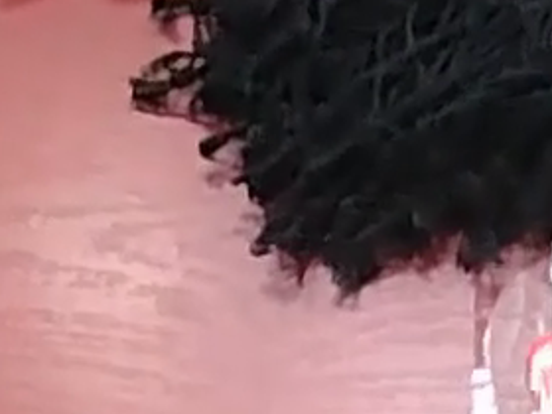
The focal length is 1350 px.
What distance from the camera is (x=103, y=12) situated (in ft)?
1.387

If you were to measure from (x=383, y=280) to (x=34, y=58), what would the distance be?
132 mm

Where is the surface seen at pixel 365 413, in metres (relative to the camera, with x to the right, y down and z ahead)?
(0.021, 0.049, 0.323)

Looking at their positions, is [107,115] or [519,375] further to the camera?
[107,115]

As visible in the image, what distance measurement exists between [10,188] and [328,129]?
9.1 cm

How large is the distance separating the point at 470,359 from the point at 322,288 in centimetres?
4.3

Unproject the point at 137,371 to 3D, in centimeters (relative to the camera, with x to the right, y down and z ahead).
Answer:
(-3.4, 4.0, 33.8)

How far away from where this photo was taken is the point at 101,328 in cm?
34.7

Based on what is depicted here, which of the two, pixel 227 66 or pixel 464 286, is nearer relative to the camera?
pixel 464 286

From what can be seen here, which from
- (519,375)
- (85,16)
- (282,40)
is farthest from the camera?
(85,16)

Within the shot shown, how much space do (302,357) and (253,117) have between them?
0.230 ft

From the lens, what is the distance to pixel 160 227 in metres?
0.365

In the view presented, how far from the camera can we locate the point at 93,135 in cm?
38.8

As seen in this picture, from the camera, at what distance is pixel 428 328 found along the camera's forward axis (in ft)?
1.096

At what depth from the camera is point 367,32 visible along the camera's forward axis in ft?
1.175

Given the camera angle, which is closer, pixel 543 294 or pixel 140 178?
pixel 543 294

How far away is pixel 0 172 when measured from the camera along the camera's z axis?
15.03 inches

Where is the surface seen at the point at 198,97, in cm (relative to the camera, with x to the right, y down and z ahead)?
(-2.1, -3.1, 38.8)

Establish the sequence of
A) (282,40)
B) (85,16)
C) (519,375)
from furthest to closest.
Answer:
1. (85,16)
2. (282,40)
3. (519,375)

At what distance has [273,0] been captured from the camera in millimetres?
379

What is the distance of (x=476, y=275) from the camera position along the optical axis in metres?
0.342

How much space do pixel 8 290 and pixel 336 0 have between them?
114 mm

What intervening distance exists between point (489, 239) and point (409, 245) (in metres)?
0.021
